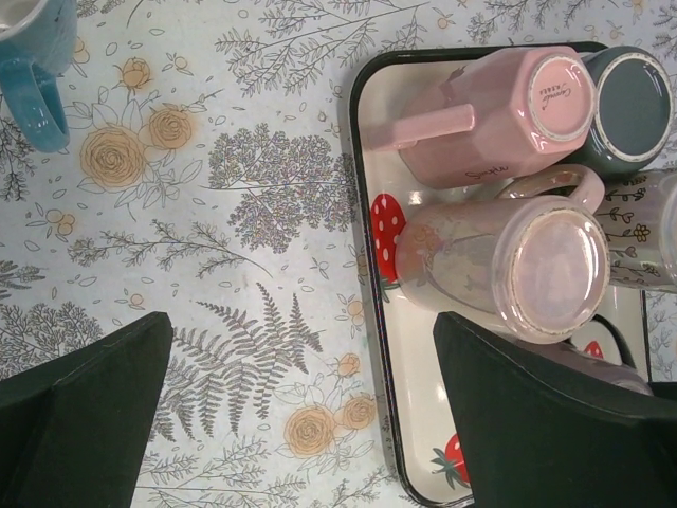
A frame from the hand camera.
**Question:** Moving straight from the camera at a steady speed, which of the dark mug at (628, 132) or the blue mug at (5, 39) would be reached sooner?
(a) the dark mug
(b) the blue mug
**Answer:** (b) the blue mug

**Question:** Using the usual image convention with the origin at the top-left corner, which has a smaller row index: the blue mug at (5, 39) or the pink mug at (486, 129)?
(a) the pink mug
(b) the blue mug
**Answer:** (b) the blue mug

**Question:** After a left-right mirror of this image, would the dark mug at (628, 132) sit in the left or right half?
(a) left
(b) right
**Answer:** (a) left

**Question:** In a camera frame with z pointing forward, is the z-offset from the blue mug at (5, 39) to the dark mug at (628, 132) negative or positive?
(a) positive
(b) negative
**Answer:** (a) positive

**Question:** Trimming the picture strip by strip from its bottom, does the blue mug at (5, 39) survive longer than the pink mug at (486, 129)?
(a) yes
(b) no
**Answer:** (a) yes

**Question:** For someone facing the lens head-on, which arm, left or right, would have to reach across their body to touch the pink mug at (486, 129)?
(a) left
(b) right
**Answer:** (b) right

